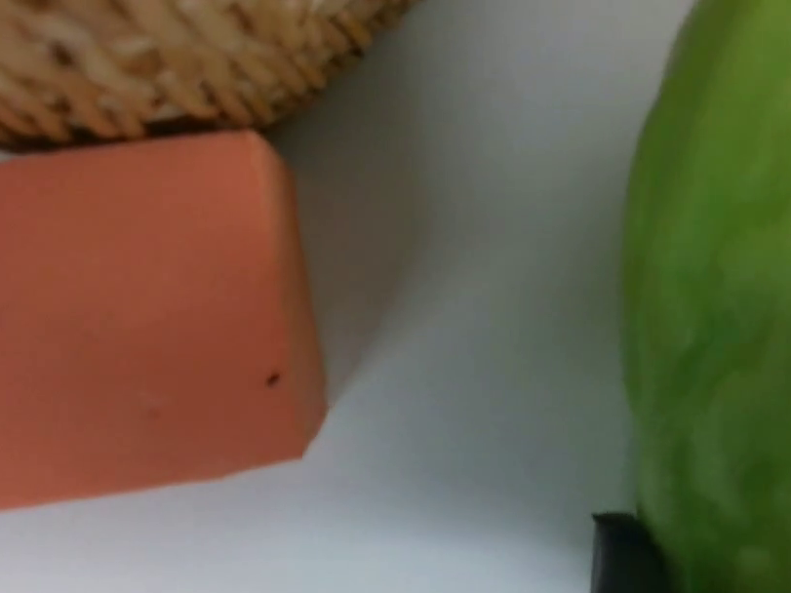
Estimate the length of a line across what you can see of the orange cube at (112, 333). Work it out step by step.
Real span: about 3.3 cm
Edge pixels: (85, 148), (136, 490)
Span in the image = sqrt((136 - 85)^2 + (490 - 148)^2) = 346 px
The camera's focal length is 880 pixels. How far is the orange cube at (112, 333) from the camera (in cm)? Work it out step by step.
Depth = focal length * real span / span in the image = 880 * 3.3 / 346 = 8.4 cm
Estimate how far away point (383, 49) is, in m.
0.12
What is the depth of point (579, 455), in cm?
13.2
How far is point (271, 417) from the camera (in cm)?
8.9
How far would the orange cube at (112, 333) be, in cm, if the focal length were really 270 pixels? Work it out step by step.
Depth = focal length * real span / span in the image = 270 * 3.3 / 346 = 2.6 cm
